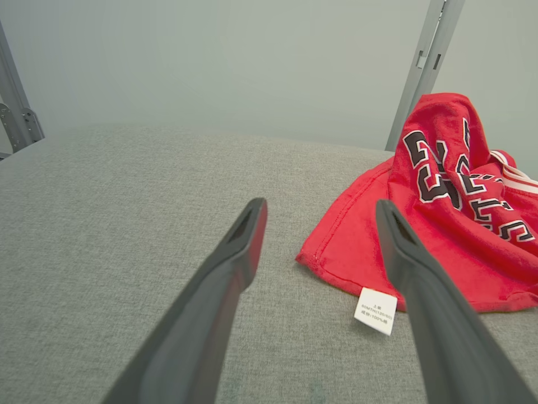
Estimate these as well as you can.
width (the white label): 2.6 centimeters
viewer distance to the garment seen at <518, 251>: 23.6 centimeters
